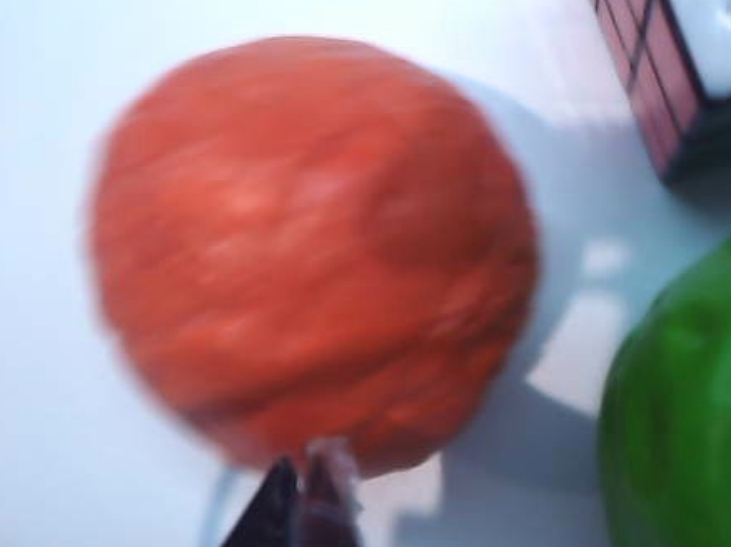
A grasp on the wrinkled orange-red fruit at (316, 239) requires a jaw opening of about 6.8 centimeters.
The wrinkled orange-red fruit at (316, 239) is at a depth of 9.8 centimeters.
